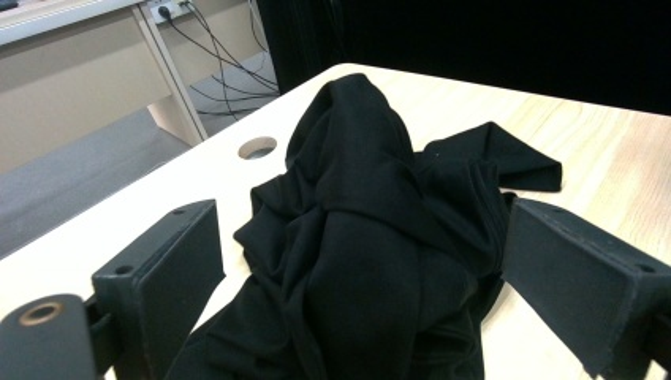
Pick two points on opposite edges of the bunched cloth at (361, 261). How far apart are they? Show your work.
Physical size ≈ 17.7 cm
Opposite edges: (252, 219), (487, 310)
Size in the image = √((487 - 252)² + (310 - 219)²) = 252 px
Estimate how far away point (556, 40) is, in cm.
84.2
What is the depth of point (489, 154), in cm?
29.0
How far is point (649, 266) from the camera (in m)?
0.061
